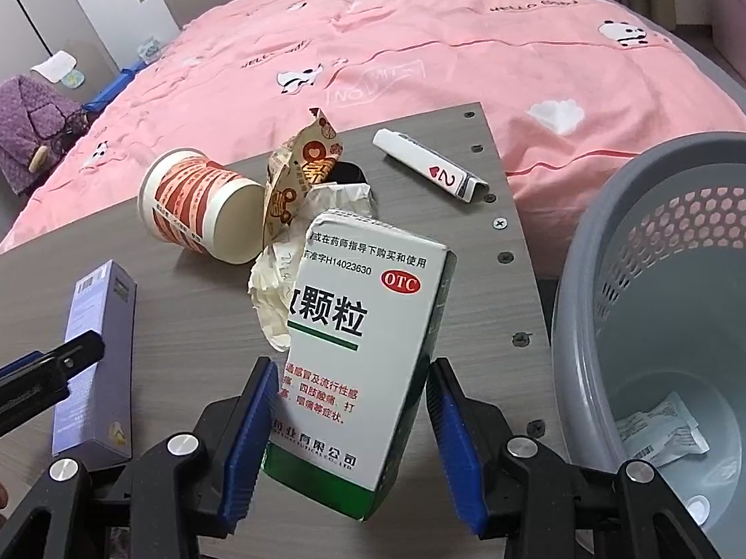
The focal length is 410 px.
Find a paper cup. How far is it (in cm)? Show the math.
Pixel: (197, 204)
Endpoints: (190, 249), (219, 164)
Apparent size = √((219 − 190)² + (249 − 164)²) = 90 px
Actual size ≈ 5.6 cm
Depth = focal length × actual size ÷ apparent size = 410 × 5.6 ÷ 90 = 25.5 cm
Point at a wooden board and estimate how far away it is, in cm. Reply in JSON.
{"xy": [193, 358], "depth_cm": 22.9}
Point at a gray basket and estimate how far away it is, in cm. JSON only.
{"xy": [704, 279], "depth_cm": 22.4}
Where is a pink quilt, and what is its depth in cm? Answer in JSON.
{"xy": [432, 23], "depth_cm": 54.5}
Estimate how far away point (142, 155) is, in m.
0.658
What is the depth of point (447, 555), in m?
0.124
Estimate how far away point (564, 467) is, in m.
0.066
